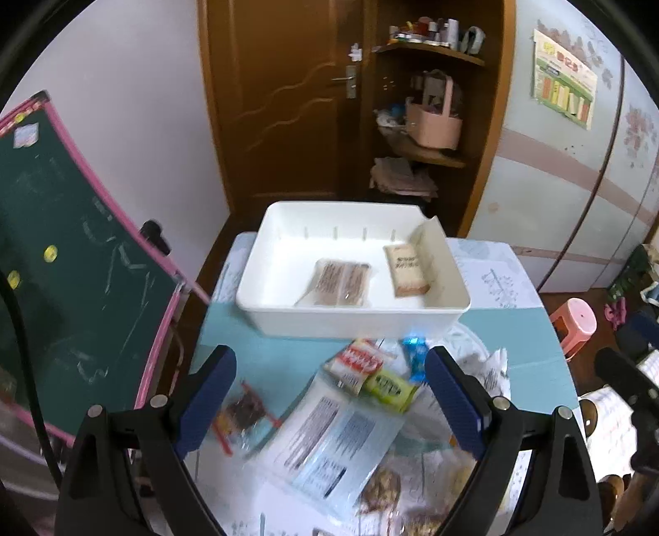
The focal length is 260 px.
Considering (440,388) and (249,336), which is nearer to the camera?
(440,388)

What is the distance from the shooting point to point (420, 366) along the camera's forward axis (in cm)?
31.1

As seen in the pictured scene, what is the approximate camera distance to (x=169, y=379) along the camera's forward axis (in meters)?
0.904

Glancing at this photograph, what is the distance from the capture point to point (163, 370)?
0.921m

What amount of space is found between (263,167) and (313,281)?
1.240 metres

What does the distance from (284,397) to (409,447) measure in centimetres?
17.6

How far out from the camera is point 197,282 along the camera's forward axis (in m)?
1.225

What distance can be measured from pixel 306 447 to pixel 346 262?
0.284 m

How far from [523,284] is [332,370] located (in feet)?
1.475

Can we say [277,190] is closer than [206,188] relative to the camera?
No

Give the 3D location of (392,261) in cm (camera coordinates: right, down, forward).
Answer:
(11.7, -1.2, 46.5)

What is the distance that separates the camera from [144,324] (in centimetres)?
46.3

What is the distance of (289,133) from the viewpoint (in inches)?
50.70

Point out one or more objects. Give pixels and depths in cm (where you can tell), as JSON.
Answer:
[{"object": "red-and-white packet", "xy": [361, 362], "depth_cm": 31.5}, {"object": "white tray", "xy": [354, 320], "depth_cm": 32.1}, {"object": "tan packet", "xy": [408, 270], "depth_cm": 44.7}, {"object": "green packet", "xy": [390, 389], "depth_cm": 29.5}, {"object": "green chalkboard", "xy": [60, 247]}, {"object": "clear-wrapped brown snack", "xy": [340, 283]}]

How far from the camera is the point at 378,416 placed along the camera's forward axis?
26.1 centimetres

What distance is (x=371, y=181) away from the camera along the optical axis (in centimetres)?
143.4

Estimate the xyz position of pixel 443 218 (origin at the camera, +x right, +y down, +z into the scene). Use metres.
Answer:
(0.520, -0.228, 1.070)

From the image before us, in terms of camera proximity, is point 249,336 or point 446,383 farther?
point 249,336
